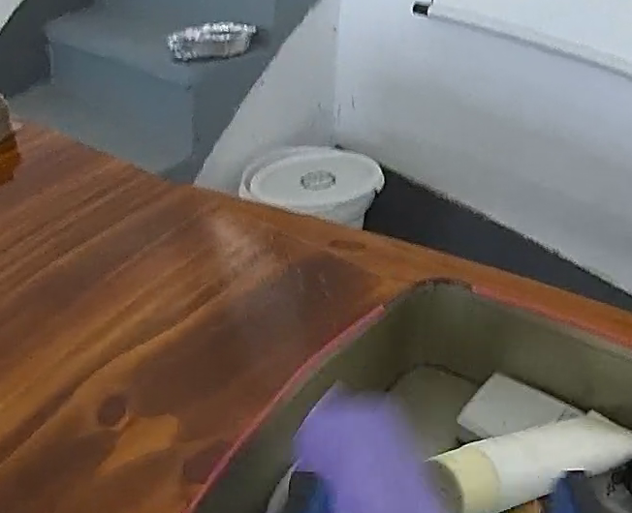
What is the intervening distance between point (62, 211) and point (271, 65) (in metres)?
1.003

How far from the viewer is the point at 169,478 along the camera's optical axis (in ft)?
0.775

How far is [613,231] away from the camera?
108.1 centimetres

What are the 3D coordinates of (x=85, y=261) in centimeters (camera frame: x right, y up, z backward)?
(-14.9, 0.0, -36.5)

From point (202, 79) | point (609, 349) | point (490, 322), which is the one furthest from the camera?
point (202, 79)

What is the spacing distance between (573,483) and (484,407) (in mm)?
137

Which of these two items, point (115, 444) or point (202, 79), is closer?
point (115, 444)

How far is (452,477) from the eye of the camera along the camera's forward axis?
0.162 meters

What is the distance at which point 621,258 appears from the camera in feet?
3.576

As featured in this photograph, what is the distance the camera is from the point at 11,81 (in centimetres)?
172.1

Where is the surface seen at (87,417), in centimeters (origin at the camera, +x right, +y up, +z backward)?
(-11.2, -7.3, -26.5)

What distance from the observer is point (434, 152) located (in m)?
1.336

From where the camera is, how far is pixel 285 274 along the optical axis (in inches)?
13.56

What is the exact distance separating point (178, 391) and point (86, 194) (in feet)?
0.745

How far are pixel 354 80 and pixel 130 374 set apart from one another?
4.116ft

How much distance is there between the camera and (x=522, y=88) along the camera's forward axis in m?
1.098

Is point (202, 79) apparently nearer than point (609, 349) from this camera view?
No

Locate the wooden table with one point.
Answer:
(10, 347)
